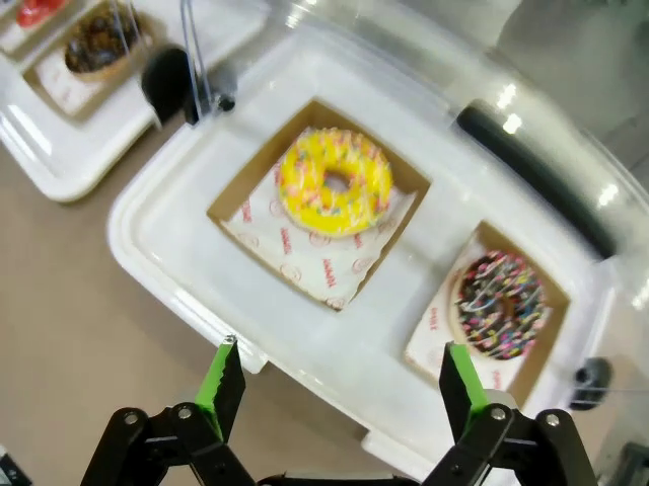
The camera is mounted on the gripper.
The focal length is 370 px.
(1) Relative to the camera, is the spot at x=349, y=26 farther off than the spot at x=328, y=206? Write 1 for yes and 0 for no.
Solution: 1
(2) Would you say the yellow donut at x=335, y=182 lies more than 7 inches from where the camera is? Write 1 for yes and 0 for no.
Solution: 1
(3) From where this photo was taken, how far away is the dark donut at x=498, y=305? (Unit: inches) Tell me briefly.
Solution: In this image, the depth of the dark donut at x=498, y=305 is roughly 11.0 inches.
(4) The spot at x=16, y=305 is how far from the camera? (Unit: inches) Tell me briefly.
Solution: The range from the camera to the spot at x=16, y=305 is 10.2 inches.
